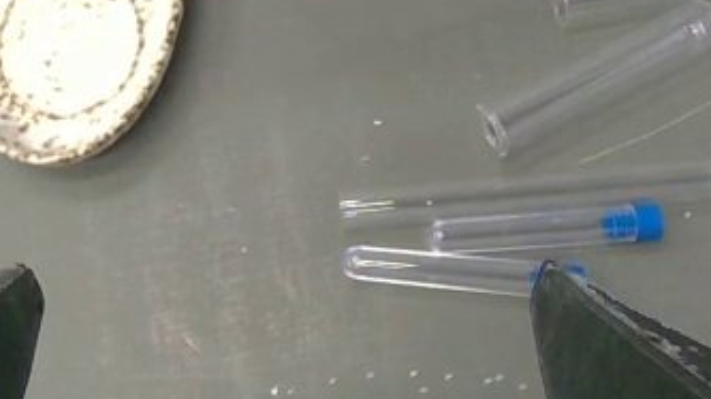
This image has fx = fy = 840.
Question: Suppose the gripper grabbed at its current spot and missed the long thin tube at (682, 182); from the camera's view, was the long thin tube at (682, 182) to the left or right of the miss? Answer in JSON.
Answer: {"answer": "right"}

Question: With y measured upward from the image's bottom edge, is the y of the test tube at (643, 56) less than the y of the long thin tube at (682, 182)? Answer in JSON.
Answer: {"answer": "no"}

Question: Which side, left or right, should the arm veer to avoid clipping the long thin tube at (682, 182)? Answer in JSON.
Answer: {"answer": "left"}

